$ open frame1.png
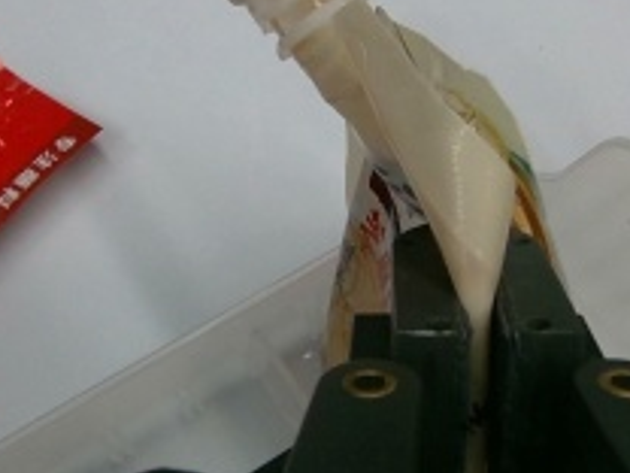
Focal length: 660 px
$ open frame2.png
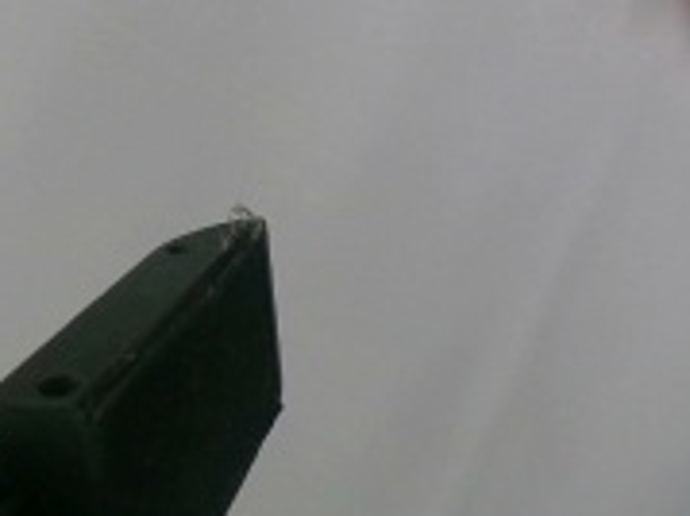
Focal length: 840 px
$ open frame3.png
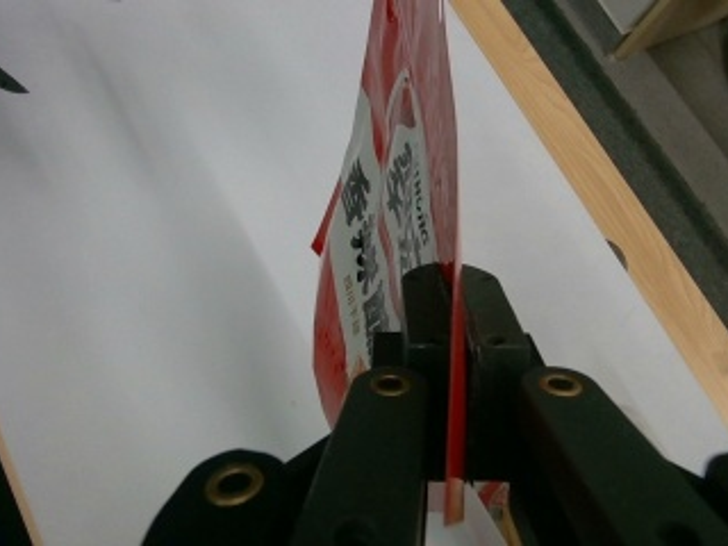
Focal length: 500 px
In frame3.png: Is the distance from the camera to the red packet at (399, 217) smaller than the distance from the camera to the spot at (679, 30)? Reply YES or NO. YES
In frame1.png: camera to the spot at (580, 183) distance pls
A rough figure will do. It's roughly 202 millimetres from the lens.
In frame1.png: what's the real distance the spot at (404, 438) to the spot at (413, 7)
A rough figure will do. 274 millimetres
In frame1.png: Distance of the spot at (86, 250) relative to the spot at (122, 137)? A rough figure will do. 46 millimetres
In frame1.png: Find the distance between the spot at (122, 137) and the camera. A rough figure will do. It's roughly 264 millimetres from the lens.
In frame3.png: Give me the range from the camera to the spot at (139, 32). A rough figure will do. 442 millimetres, roughly.
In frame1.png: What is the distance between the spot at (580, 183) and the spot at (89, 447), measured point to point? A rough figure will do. They're about 178 millimetres apart.
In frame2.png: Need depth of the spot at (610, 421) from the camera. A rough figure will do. 183 millimetres.
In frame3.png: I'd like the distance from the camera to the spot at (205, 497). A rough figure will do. The camera is 56 millimetres from the spot at (205, 497).
